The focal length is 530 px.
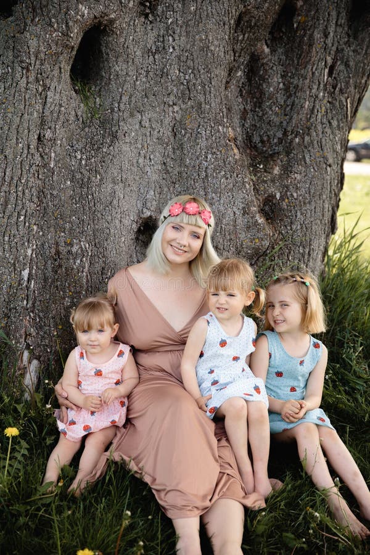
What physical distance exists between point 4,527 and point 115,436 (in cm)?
73

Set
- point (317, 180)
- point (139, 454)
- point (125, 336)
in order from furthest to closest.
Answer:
point (317, 180) → point (125, 336) → point (139, 454)

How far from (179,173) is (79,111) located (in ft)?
2.46

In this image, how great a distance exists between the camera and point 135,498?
8.62ft

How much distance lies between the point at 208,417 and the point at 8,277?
1.41 m

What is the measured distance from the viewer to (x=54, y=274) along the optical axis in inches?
127

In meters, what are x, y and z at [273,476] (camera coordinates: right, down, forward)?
(0.51, 1.15, 3.07)

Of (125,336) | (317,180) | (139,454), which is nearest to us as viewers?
(139,454)

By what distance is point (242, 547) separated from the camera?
249 cm

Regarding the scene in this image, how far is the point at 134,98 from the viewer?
3.35 m

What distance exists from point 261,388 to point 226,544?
85 centimetres

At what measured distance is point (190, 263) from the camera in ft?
11.0

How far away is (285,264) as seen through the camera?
3979 mm

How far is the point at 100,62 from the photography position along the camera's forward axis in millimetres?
3281

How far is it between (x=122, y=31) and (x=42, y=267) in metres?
1.50

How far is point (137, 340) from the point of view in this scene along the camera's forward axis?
3.15m

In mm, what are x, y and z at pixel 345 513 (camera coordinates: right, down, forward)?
(801, 1184, 2658)

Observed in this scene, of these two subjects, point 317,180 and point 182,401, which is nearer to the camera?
point 182,401

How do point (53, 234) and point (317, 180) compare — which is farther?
point (317, 180)

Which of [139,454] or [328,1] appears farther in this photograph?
[328,1]

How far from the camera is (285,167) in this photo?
3855mm

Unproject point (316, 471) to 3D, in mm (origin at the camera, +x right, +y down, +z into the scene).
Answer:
(706, 1039, 2846)

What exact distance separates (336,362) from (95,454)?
1930 mm
